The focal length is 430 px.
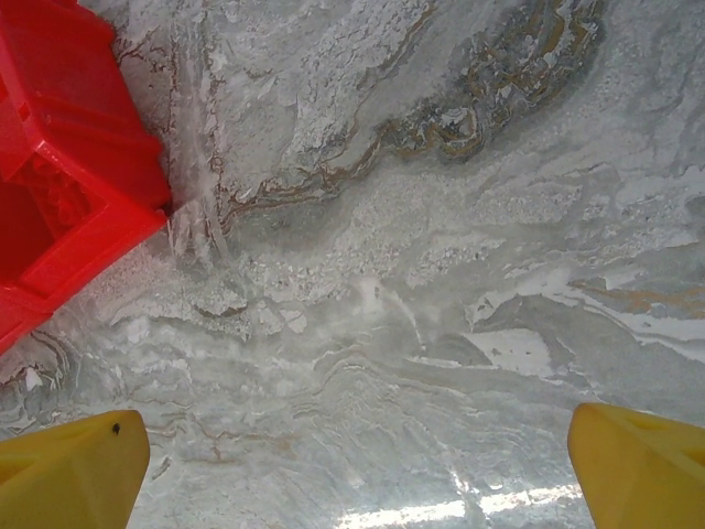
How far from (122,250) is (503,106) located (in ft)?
0.708

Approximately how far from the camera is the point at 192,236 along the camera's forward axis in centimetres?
26.1

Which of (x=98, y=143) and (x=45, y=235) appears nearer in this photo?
(x=98, y=143)

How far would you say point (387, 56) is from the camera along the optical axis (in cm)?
20.3

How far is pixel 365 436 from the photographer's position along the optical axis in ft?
0.708

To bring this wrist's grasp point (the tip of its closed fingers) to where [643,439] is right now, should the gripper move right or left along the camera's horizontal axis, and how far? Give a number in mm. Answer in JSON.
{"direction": "right", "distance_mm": 48}

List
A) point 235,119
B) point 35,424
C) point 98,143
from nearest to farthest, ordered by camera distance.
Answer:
point 98,143 < point 235,119 < point 35,424

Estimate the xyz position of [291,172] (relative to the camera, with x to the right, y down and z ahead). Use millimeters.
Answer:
(-33, -49, 229)

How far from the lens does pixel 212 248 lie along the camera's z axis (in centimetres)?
25.4

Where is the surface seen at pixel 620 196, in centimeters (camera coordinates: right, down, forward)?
(10.3, -2.6, 16.5)

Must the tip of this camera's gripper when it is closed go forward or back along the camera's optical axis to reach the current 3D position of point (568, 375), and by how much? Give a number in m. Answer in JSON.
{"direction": "forward", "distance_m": 0.082}

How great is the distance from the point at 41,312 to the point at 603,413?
316 mm

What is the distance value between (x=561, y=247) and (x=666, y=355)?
5.5 cm

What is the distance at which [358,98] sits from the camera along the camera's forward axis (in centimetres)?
21.1

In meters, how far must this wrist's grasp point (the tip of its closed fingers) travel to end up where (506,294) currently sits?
0.114

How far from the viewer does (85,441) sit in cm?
7.5

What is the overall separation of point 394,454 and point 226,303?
0.125 metres

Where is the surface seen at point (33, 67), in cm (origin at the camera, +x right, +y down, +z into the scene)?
(-15.6, -9.6, 20.7)

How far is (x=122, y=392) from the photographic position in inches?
11.55

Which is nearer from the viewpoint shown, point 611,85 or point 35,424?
point 611,85

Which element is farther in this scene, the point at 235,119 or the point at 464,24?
the point at 235,119

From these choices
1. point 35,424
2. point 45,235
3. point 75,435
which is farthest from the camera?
point 35,424

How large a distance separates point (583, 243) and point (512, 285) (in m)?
0.032

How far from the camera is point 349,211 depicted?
0.215 metres

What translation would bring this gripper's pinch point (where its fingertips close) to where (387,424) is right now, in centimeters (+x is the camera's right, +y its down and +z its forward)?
(1.5, 4.3, 11.7)

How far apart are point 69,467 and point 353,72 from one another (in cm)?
19.6

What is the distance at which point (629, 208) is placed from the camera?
16.4 cm
